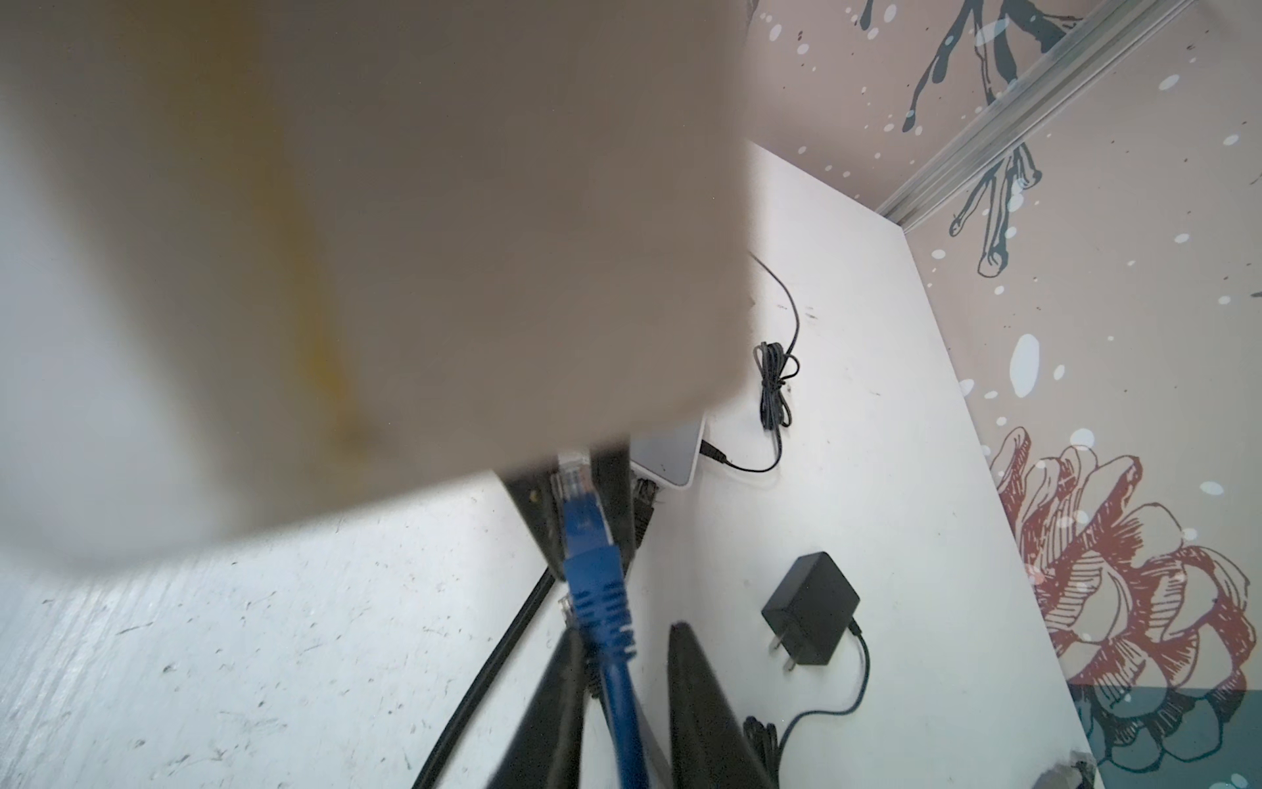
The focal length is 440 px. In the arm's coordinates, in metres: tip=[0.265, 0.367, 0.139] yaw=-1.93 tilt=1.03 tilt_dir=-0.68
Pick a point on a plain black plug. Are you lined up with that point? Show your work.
Plain black plug: at (808, 612)
Spot straight below the gripper: (618, 640)
Error right in the picture ≈ 0.169 m
Error up in the picture ≈ 0.011 m
Picture right, in the arm's axes = (cos(yaw), sin(yaw)) = (cos(-1.93), sin(-1.93)) = (-0.352, -0.936)
Picture up, in the arm's axes = (-sin(yaw), cos(yaw)) = (0.936, -0.352)
Move = error right × picture right + error up × picture up = 0.169 × (-0.352, -0.936) + 0.011 × (0.936, -0.352) = (-0.049, -0.162) m
Goal = tip + move = (0.265, 0.367) + (-0.049, -0.162) = (0.216, 0.205) m
Distance to move = √((-0.049)² + (-0.162)²) = 0.169 m
Lined up (within 0.02 m)? 0.169 ≥ 0.02, so no
